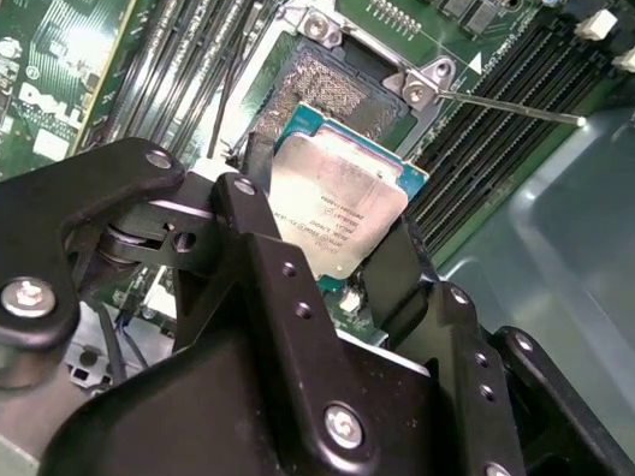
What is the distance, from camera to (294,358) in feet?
0.230

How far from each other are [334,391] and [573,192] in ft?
0.544

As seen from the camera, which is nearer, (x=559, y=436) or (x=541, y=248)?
(x=559, y=436)

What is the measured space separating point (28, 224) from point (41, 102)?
14.8cm

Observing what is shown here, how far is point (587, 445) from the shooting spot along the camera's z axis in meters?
0.096

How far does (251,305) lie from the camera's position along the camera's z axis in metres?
0.082

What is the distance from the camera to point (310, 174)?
141 mm

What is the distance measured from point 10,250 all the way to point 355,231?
0.104 m

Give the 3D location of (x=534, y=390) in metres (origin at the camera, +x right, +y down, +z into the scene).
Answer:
(0.048, 0.034, 0.109)

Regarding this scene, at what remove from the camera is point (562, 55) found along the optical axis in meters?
0.183

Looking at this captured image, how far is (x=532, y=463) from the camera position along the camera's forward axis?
0.104 metres

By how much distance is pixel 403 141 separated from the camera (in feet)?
0.664

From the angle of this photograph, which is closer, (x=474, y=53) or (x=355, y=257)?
(x=355, y=257)

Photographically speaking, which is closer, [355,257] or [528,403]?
[528,403]

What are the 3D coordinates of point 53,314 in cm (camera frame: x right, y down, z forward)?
(-3.5, 1.0, 6.1)

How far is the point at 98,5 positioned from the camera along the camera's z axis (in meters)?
0.171

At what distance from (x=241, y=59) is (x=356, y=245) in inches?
3.44

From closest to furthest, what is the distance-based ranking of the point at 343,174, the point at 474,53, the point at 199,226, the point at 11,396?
the point at 11,396
the point at 199,226
the point at 343,174
the point at 474,53

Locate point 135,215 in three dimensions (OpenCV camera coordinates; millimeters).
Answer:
(-39, -5, 100)

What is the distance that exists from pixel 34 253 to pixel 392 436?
6.2cm

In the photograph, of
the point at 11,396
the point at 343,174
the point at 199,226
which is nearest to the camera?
the point at 11,396

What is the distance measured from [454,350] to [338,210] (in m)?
0.062

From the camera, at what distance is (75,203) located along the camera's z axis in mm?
81
